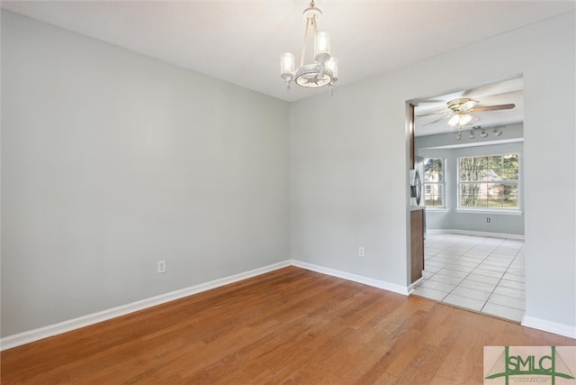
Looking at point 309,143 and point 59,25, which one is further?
point 309,143

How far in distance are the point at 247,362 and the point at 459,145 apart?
7.12 m

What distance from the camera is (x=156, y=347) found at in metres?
2.05

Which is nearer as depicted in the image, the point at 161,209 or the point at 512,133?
the point at 161,209

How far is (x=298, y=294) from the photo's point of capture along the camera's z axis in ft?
10.1

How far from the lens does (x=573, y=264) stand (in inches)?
83.6

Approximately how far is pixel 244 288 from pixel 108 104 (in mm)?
2398

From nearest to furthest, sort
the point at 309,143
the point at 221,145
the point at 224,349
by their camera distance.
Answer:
the point at 224,349 → the point at 221,145 → the point at 309,143

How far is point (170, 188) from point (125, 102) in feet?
3.08

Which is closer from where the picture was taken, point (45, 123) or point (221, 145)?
point (45, 123)

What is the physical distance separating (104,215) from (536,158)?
3.82m

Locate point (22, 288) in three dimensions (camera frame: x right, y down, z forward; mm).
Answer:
(-2061, 749, 2109)

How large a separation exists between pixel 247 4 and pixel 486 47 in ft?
7.24

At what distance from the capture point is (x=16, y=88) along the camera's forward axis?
209 centimetres

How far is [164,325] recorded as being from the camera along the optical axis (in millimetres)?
2395

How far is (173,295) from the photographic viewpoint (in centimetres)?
295

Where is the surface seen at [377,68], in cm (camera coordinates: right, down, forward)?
(103, -141, 311)

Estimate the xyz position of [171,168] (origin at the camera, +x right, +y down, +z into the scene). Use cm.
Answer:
(-126, -26, 294)

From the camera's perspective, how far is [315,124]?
3.95 metres

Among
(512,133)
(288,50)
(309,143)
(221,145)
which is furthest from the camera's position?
(512,133)

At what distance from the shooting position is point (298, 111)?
13.7 ft

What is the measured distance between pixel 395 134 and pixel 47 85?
11.0 ft

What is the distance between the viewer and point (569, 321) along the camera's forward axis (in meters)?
2.13
